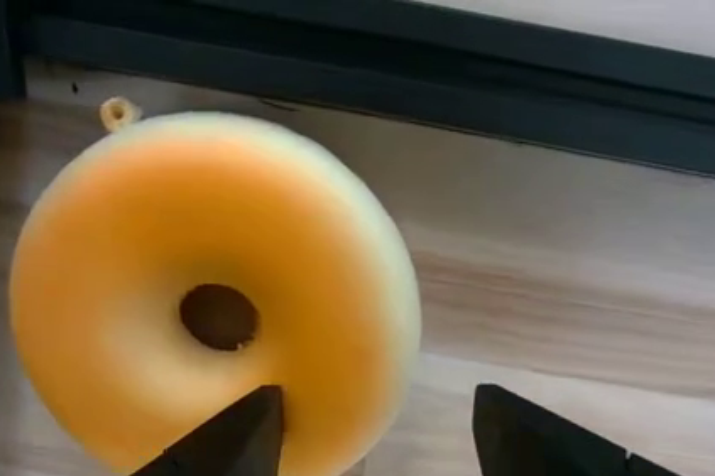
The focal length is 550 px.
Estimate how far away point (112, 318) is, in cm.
10.2
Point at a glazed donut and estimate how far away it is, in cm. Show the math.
Pixel: (213, 281)
Edges: (11, 268), (418, 329)
Size in pixels = √((418 - 11)² + (329 - 268)²) = 412 px
Actual size ≈ 7.6 cm
Distance from the camera = focal length × actual size / size in pixels = 550 × 7.6 / 412 = 10.1 cm
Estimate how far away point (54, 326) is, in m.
0.102
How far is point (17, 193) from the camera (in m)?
0.124
